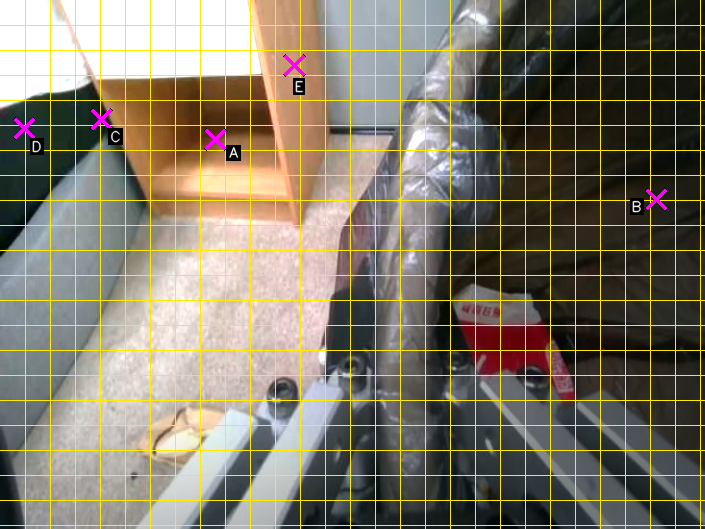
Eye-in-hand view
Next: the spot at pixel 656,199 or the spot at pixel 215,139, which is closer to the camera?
the spot at pixel 656,199

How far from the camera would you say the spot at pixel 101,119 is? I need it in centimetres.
80.1 cm

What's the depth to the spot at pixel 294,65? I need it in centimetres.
77.1 cm

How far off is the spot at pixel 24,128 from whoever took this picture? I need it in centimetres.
63.8 cm

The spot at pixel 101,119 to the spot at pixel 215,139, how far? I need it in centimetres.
27.5 cm

